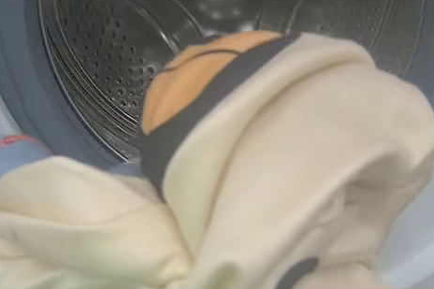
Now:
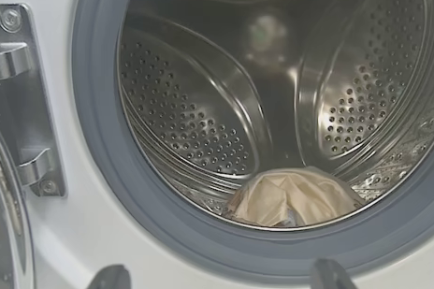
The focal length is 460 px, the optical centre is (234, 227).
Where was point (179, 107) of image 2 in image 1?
[126, 60]
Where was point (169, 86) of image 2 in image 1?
[115, 36]
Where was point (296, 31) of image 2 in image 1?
out of view
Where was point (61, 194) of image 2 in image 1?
out of view
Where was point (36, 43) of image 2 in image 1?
out of view
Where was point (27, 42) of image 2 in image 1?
out of view
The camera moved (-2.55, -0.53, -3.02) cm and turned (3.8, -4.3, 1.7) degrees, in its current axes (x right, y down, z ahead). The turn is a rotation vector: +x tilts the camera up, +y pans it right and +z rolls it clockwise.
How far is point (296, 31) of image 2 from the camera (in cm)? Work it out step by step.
Match in image 1: out of view, so can't triangulate
Depth by eye ≈ 63.8 cm
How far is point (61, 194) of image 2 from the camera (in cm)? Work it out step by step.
Match in image 1: out of view, so can't triangulate
Depth by eye ≈ 36.7 cm
